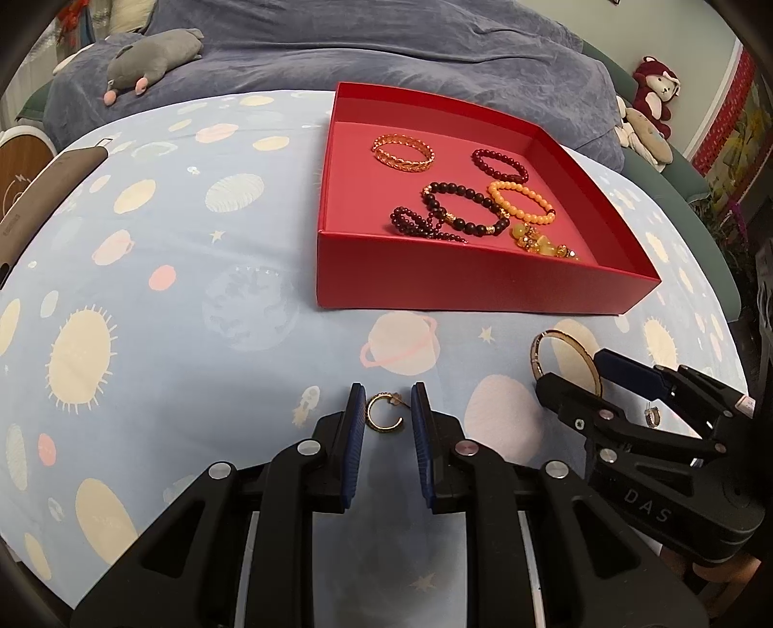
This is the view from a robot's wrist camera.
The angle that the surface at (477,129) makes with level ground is 85 deg.
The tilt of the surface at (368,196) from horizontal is 2 deg.
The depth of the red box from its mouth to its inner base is 5.0 cm.
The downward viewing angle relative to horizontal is 57 deg.
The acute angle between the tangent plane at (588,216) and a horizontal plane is 88 deg.
